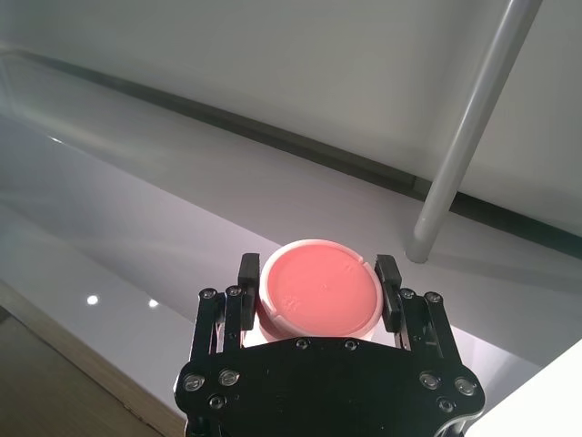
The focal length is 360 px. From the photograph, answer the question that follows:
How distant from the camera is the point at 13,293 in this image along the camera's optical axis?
4.382ft

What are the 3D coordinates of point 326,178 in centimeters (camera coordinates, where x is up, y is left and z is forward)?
(12.3, -9.3, 101.4)

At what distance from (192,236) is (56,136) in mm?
548

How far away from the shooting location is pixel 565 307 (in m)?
0.711

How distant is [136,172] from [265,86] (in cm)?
42.4

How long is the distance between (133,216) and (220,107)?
43.5 cm

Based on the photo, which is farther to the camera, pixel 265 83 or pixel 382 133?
pixel 265 83

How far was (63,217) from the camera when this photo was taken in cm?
134.2

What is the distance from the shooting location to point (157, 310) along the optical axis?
1.293 m

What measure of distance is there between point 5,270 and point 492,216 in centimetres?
174.2

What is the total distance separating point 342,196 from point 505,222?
1.398ft

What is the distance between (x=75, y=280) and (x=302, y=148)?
40.16 inches

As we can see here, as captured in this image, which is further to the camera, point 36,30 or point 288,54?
point 36,30

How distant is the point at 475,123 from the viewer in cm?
59.4

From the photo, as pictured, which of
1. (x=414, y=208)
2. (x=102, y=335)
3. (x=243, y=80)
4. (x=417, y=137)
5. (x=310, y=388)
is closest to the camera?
(x=310, y=388)

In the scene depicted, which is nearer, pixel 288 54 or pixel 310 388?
pixel 310 388

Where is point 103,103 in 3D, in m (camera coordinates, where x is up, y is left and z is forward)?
(0.427, 0.682, 1.277)

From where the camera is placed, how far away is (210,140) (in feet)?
3.678

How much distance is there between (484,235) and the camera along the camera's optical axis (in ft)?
2.874

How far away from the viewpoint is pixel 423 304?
0.147 m

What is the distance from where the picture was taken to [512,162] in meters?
0.789

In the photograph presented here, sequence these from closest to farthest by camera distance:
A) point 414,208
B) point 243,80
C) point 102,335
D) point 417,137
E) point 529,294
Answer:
point 529,294 → point 417,137 → point 414,208 → point 243,80 → point 102,335

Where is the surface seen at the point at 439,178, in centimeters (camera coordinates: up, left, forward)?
(8.2, -27.5, 67.1)
